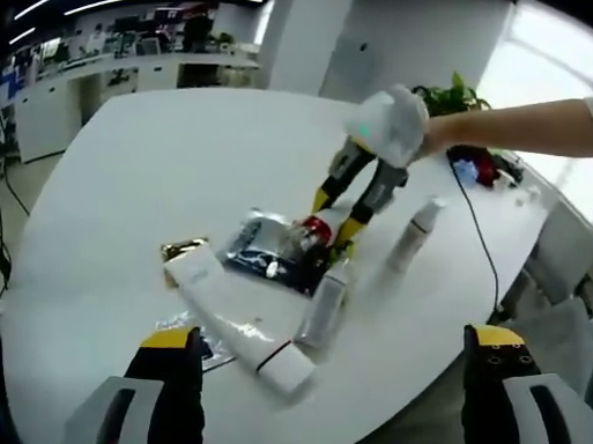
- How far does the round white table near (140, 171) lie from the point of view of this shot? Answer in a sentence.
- The round white table near (140, 171) has a depth from the camera of 14.8 inches.
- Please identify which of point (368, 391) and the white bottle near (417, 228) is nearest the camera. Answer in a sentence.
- In the comparison between point (368, 391) and the white bottle near (417, 228), the closer to the camera is point (368, 391).
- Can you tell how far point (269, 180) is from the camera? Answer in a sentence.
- The photo places point (269, 180) at a depth of 17.1 inches.
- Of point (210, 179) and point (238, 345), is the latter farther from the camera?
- no
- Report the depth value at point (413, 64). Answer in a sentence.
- Point (413, 64) sits 81.0 inches from the camera.
